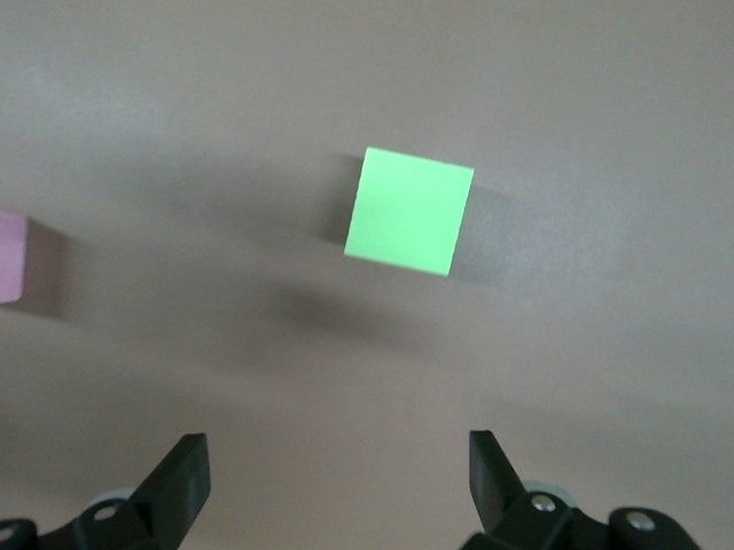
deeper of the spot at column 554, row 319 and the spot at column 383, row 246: spot at column 554, row 319
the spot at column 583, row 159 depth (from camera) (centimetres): 29.6
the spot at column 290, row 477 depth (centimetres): 34.0
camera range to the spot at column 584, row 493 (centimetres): 32.7
